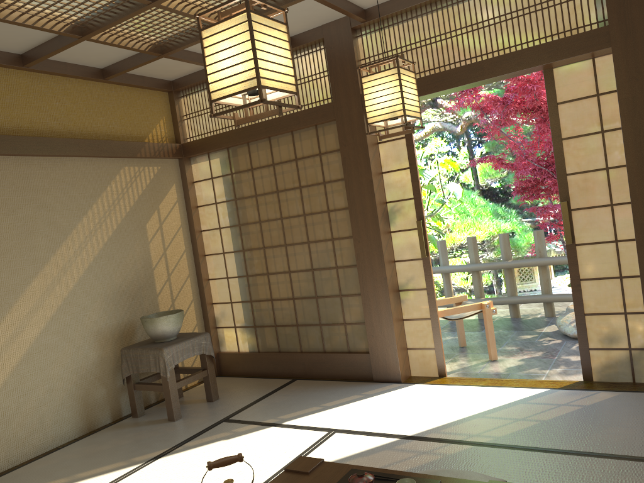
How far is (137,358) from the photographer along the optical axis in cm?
453

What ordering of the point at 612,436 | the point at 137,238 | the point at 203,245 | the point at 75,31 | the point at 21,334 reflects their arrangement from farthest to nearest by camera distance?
the point at 203,245, the point at 137,238, the point at 21,334, the point at 75,31, the point at 612,436

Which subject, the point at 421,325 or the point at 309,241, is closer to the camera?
the point at 421,325

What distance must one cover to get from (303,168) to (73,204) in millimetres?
1941

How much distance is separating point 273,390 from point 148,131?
2.69m

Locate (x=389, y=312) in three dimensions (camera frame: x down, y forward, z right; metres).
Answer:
(0.58, 4.55, 0.55)

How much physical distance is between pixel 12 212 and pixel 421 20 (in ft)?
11.1

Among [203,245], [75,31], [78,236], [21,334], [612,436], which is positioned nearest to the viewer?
[612,436]

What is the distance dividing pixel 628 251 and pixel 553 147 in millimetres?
871

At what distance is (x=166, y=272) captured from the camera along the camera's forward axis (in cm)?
533

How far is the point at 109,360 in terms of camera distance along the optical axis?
4.71m

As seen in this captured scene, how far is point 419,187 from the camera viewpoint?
14.8 ft

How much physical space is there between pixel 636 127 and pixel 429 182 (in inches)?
270

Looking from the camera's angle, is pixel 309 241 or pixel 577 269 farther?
pixel 309 241

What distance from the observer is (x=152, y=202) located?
5272 mm

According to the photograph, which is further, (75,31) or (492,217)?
(492,217)

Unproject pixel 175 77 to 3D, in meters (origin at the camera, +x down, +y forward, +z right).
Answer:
(-1.60, 5.44, -1.43)

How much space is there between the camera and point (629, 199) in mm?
3736

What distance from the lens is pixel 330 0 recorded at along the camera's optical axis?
3.92 metres

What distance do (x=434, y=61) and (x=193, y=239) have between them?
289cm

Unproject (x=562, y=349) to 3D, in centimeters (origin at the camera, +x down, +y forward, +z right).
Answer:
(100, 519, 224)

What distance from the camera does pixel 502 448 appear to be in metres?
3.11

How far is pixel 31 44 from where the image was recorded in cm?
409
